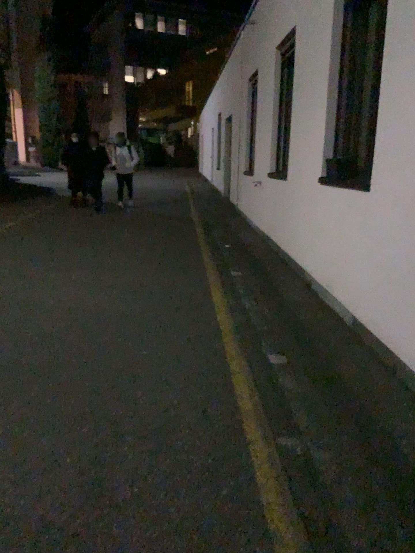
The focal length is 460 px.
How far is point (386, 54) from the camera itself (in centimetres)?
288

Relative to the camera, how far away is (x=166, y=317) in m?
3.99

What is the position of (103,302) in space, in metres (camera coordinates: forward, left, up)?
(4.27, 0.95, -0.29)

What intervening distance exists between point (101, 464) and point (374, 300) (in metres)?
2.00

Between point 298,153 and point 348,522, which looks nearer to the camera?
point 348,522

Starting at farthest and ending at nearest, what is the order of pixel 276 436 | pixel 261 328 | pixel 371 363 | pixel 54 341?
pixel 261 328 → pixel 54 341 → pixel 371 363 → pixel 276 436

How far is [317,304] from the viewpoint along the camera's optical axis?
4.19 metres

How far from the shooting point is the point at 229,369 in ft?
10.1

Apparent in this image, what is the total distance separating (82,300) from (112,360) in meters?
1.32

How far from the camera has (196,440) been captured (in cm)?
231

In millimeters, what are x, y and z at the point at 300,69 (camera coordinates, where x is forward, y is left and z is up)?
(4727, -955, 2051)

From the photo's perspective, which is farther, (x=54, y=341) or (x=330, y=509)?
(x=54, y=341)

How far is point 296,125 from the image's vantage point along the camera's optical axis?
4879mm

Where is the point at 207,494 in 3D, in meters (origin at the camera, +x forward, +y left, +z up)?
(1.95, 0.00, -0.94)

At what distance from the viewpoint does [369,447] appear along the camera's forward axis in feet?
7.30

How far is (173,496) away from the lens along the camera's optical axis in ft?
6.32

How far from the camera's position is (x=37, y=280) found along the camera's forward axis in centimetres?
477

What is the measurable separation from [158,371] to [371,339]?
146cm

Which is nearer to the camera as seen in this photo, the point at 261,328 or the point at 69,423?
the point at 69,423

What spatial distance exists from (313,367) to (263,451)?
0.93m

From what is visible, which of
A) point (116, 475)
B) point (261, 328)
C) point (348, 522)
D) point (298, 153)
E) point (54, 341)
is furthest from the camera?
point (298, 153)

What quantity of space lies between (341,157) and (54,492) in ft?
11.8

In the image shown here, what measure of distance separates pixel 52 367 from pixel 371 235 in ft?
7.46
